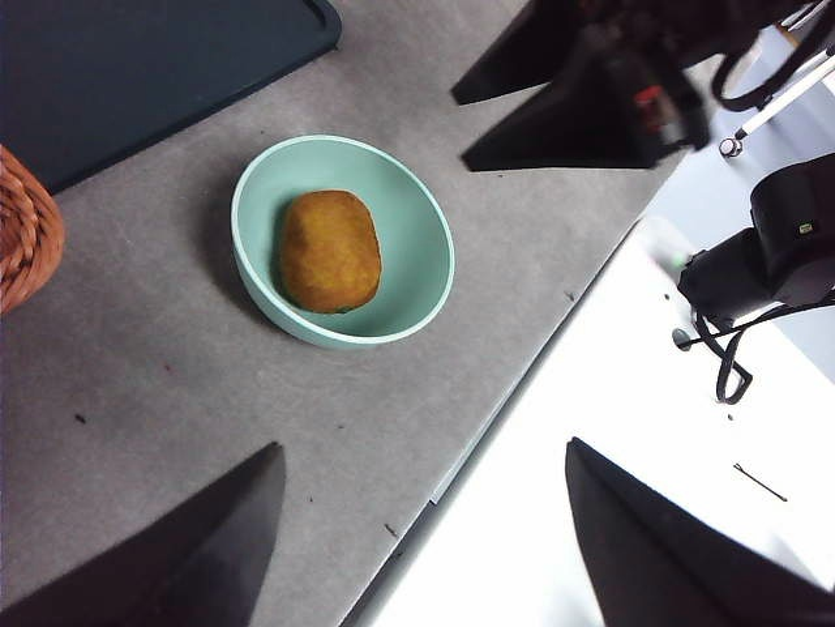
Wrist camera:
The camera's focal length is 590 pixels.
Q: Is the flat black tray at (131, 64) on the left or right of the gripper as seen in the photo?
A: left
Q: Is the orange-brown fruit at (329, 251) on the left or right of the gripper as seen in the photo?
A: left
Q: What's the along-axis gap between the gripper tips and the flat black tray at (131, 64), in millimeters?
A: about 267 mm
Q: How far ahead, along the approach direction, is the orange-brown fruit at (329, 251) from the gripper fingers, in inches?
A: about 8 in
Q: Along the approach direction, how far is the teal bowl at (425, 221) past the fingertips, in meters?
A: about 0.24 m
